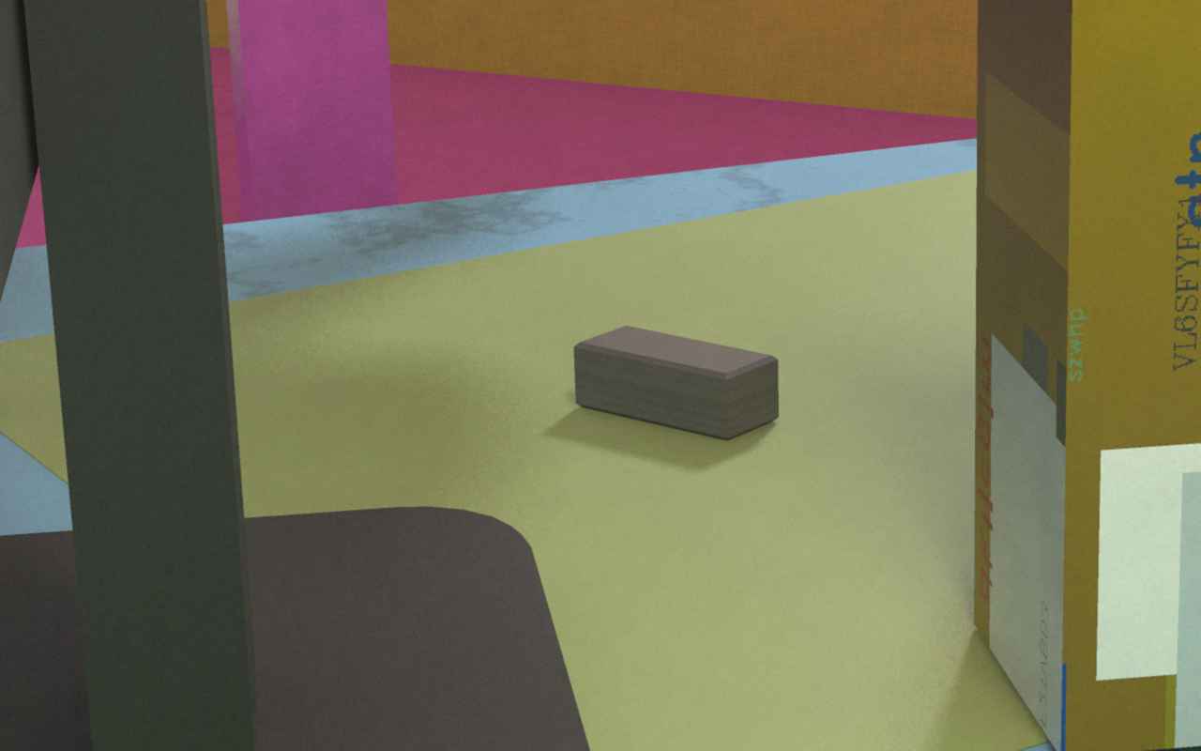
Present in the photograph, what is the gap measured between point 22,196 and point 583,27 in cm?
414.3

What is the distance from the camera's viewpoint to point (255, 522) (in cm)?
58.3

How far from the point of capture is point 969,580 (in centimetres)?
56.7

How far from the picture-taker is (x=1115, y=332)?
0.465 m

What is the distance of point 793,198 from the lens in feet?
2.866

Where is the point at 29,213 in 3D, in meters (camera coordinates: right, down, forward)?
(-0.755, -0.214, 3.826)

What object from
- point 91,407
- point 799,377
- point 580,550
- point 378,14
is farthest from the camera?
point 378,14

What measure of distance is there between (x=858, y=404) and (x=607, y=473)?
7.3 cm

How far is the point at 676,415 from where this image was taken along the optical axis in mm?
661

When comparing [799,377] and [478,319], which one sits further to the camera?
[478,319]

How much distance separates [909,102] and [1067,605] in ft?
12.499

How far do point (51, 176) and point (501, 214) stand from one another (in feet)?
1.460

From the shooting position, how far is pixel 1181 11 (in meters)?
0.451

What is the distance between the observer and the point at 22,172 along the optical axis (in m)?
0.414

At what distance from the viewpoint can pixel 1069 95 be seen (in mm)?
454

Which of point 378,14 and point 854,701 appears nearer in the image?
point 854,701

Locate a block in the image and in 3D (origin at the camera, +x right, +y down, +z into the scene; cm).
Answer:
(676, 382), at (1.7, 0.2, 65.9)

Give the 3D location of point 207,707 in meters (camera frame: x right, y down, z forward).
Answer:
(-0.061, 0.052, 0.452)
